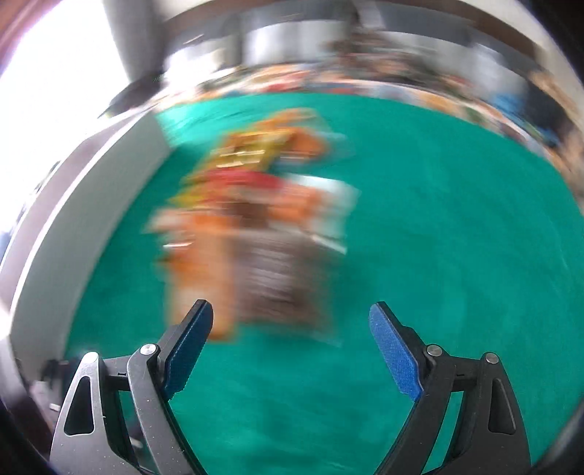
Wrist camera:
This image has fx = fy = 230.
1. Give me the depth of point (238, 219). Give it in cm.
Approximately 20.4 cm
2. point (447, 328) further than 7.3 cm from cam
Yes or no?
Yes
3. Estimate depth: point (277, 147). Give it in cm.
Approximately 27.9 cm
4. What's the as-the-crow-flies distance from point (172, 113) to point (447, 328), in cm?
Approximately 74.9 cm
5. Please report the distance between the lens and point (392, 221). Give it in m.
Approximately 0.209 m
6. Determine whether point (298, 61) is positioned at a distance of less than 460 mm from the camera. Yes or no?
No
